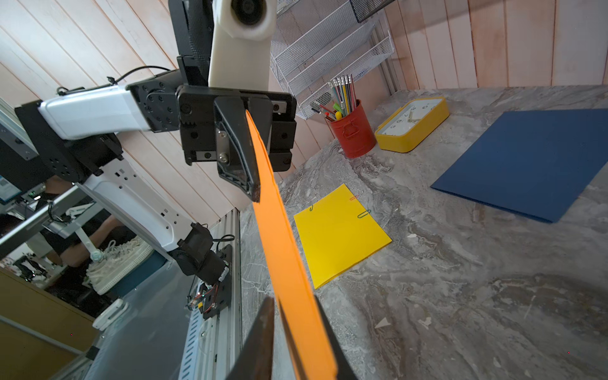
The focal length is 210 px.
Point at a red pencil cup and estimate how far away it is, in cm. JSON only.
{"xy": [351, 128], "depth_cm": 55.3}
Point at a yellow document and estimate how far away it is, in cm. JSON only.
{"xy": [343, 235], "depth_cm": 41.8}
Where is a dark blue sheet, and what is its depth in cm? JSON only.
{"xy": [539, 155], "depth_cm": 31.3}
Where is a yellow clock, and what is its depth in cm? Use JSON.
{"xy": [414, 120], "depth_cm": 48.4}
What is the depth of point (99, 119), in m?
0.303
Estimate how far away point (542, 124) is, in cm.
34.3
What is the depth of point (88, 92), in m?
0.292
